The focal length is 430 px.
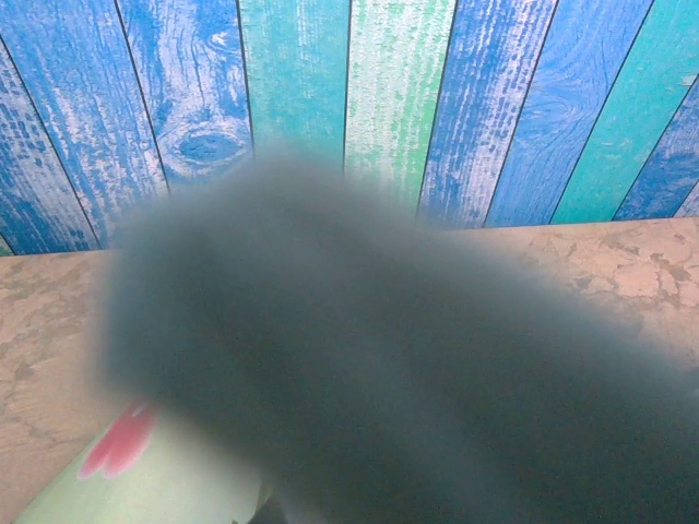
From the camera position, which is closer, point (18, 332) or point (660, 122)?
point (18, 332)

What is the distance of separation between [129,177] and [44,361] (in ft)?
0.64

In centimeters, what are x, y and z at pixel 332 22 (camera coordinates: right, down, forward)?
(-1.7, -21.1, 37.2)

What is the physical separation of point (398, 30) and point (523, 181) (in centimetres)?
24.5

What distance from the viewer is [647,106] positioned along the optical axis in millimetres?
471

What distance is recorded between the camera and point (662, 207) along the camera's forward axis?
0.58 m

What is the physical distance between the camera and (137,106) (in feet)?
1.30

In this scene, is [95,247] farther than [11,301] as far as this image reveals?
Yes

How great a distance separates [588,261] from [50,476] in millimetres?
567

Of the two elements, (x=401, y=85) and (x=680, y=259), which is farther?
(x=680, y=259)

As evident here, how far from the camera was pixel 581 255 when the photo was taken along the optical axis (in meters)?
0.51

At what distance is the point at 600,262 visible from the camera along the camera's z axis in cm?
50.6

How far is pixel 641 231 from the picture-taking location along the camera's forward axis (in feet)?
1.81

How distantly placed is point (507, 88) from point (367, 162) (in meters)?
0.16

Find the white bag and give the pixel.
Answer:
(165, 480)

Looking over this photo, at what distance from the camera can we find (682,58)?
1.435 feet

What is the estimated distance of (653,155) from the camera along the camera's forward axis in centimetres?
51.9

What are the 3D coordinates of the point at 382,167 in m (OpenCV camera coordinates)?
(0.035, -0.107, 0.482)
